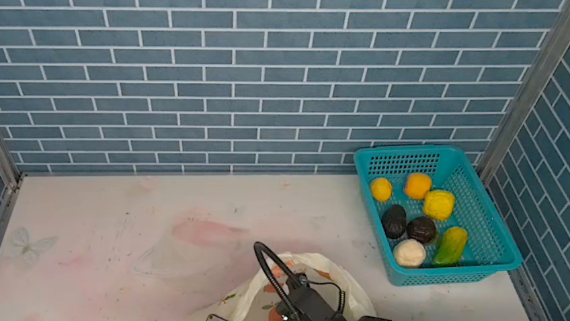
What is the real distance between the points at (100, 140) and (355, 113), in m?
0.61
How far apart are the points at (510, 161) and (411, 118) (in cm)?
26.7
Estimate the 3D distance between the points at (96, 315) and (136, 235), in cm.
21.2
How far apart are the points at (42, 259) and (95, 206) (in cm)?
17.8
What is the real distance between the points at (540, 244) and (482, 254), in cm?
13.2
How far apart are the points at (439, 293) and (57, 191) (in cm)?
91.4
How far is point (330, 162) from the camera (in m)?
1.26
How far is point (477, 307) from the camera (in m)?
1.02
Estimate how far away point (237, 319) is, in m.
0.71
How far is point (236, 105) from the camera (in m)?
1.12
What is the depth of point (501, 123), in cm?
116.3
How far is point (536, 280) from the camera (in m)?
1.09
